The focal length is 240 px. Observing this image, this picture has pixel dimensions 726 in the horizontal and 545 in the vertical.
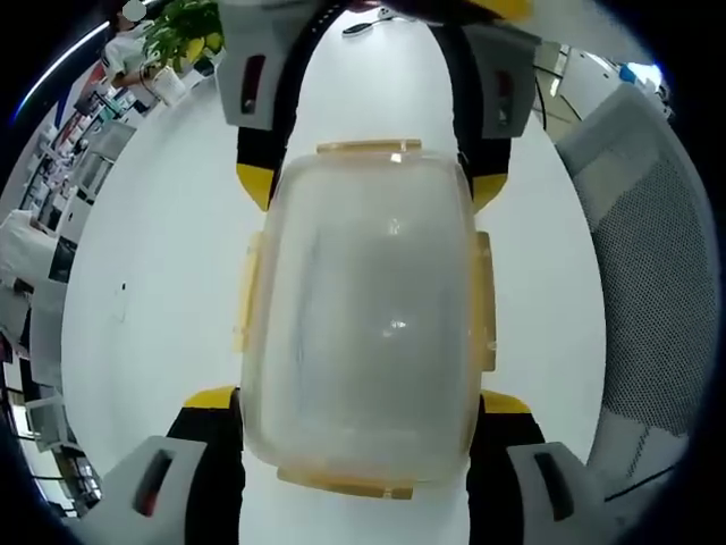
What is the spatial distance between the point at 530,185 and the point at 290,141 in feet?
0.863

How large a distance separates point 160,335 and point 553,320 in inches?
15.00

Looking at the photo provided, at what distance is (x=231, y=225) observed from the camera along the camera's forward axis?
0.699 ft

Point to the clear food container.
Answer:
(368, 318)

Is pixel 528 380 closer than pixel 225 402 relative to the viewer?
No

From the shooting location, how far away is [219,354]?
0.178 m

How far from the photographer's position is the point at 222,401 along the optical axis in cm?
7.8

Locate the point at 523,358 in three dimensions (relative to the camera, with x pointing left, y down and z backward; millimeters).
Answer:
(-123, 58, -142)

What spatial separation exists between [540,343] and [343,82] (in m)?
0.401

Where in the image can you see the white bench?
[146, 295]

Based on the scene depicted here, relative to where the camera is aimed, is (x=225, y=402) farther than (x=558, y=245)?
No

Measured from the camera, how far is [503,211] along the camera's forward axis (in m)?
0.176

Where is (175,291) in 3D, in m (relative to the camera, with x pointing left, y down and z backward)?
(0.200, 0.011, -0.205)

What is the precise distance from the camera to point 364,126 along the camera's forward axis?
225 millimetres

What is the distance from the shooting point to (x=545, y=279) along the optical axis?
155 mm

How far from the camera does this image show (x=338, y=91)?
0.850 feet

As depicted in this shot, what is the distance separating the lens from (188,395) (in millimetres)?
171

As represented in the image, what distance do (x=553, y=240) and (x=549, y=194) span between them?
0.180 ft

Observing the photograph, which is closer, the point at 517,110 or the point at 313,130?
the point at 517,110
